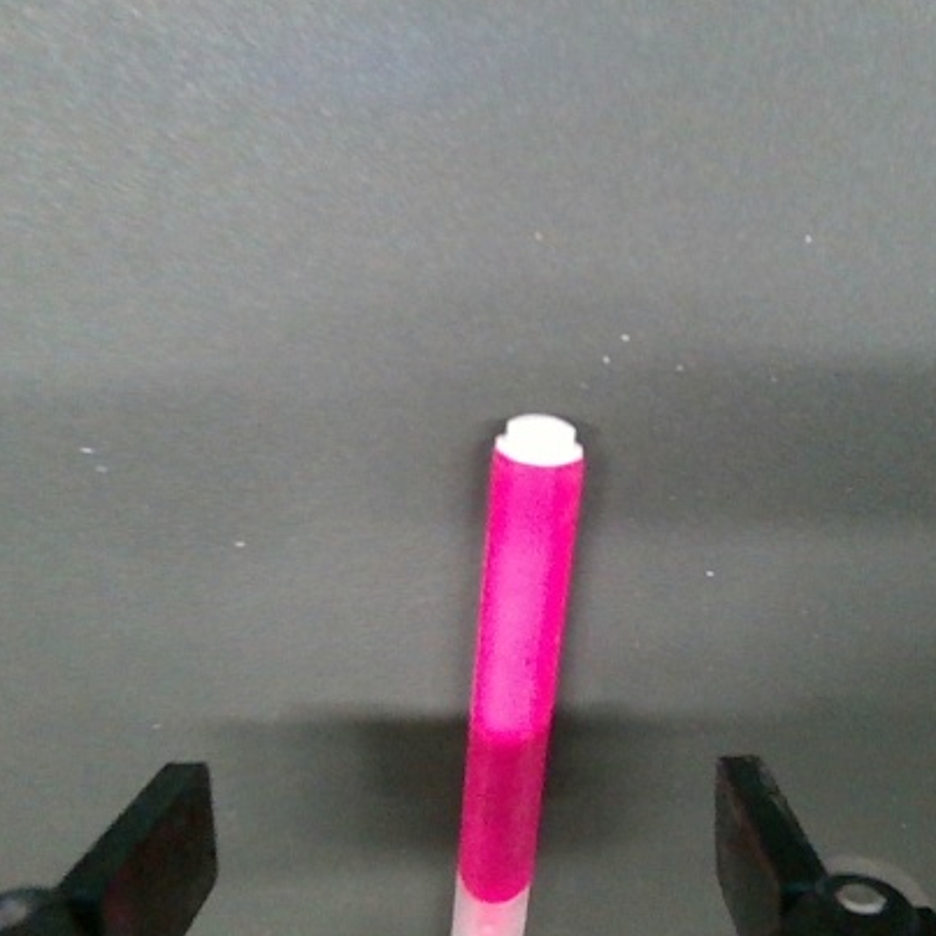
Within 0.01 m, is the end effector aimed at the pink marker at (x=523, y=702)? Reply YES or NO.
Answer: NO.
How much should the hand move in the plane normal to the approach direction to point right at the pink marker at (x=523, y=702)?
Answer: 0.010 m right, 0.021 m up.
